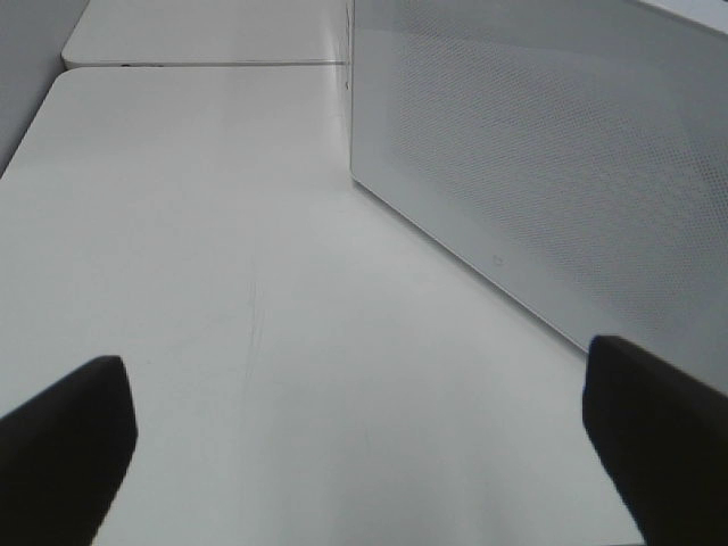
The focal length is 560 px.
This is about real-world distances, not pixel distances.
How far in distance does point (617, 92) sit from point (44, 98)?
2.016 feet

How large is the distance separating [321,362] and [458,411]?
0.349ft

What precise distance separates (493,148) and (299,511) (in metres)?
0.267

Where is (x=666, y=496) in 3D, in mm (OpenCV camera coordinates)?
(51, 42, 95)

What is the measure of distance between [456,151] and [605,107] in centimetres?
12.4

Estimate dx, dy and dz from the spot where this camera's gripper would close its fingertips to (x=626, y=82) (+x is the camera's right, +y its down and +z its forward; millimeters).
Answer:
(135, -116, 169)

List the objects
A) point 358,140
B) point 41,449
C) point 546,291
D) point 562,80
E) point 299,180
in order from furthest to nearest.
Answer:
point 299,180 > point 358,140 > point 546,291 > point 562,80 > point 41,449

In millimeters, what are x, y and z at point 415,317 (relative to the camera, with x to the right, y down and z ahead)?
(43, 56, 451)

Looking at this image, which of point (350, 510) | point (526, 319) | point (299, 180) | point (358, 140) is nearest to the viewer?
point (350, 510)

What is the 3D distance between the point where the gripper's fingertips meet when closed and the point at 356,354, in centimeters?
31.2

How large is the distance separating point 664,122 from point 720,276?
8.9 centimetres

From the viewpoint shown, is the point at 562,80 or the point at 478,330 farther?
the point at 478,330

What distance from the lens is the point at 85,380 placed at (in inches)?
4.07

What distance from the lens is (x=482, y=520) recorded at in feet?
1.154

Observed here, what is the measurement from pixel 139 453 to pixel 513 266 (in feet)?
0.968

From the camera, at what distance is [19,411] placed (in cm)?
9.4

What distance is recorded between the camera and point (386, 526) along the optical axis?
0.349 m

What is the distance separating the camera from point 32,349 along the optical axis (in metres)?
0.427

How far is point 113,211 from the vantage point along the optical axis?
0.527m

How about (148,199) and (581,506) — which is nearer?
(581,506)

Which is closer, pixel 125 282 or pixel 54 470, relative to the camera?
pixel 54 470

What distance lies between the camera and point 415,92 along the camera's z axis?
414mm

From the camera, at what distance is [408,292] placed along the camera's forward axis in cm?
46.8

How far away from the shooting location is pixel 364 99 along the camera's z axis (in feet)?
1.526

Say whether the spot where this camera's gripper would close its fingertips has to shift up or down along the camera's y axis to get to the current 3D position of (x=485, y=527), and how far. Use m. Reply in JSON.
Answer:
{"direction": "down", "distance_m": 0.140}

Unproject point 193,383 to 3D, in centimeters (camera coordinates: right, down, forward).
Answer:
(-12.2, 9.9, 41.1)

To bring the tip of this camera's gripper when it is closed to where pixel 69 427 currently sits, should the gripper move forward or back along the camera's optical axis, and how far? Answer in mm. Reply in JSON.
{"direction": "back", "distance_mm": 24}
